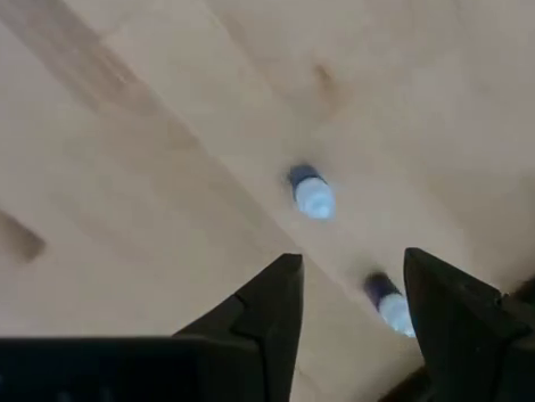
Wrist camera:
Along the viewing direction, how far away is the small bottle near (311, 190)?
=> 20.1 cm, roughly.
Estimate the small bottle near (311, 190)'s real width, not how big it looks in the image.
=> The small bottle near (311, 190): about 2.1 cm.
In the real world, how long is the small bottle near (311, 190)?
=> About 3.4 cm, I think.
